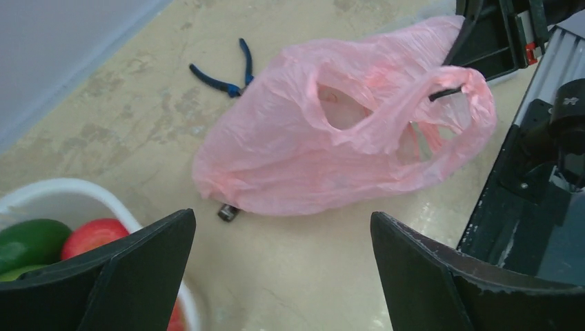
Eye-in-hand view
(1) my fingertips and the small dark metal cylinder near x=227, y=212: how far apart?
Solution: Around 30.9 cm, I'd say.
